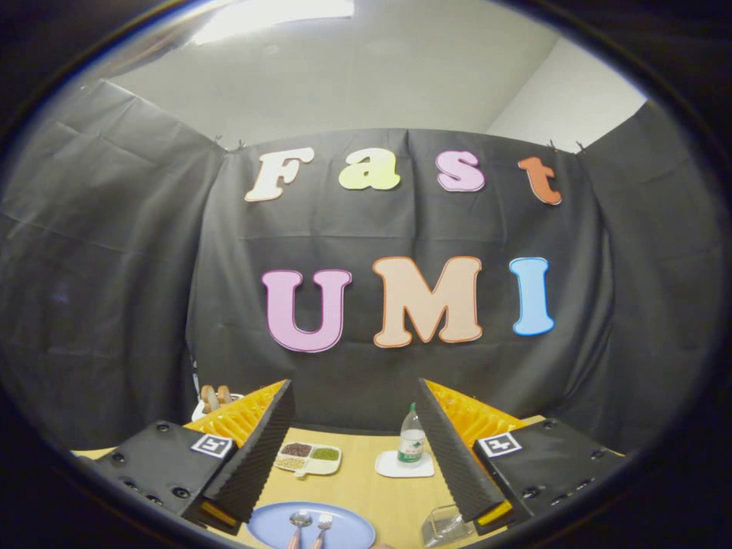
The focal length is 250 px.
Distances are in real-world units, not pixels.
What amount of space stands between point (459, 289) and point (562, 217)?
65.4cm

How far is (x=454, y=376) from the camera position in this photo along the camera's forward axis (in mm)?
695

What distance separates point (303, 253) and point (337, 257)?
12.5 cm

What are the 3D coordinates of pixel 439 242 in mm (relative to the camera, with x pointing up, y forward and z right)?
(128, 829, 250)

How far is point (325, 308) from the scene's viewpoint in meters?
0.800

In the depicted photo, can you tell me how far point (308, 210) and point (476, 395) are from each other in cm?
96.6

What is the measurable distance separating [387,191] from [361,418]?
0.940 meters

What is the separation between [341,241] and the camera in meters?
0.867

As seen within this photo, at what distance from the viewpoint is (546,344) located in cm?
68.0

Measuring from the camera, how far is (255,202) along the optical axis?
0.957m

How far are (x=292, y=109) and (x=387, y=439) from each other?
10.887ft

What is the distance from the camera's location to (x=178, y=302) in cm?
78.3

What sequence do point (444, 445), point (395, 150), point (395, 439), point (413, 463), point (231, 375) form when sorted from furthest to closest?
point (395, 150) → point (231, 375) → point (395, 439) → point (413, 463) → point (444, 445)

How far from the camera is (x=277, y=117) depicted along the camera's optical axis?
2.261 m

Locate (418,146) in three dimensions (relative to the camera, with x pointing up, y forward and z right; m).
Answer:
(0.663, 0.978, 0.237)

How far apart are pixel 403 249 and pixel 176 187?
1.000m

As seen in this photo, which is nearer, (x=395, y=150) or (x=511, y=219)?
(x=511, y=219)

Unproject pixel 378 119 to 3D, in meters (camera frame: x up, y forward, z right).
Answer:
(2.171, 2.488, 0.161)

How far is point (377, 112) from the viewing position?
2396mm

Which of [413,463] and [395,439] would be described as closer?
[413,463]

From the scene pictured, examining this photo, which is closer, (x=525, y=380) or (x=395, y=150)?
(x=525, y=380)

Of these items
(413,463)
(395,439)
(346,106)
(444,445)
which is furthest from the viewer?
(346,106)

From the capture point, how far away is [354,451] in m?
0.524
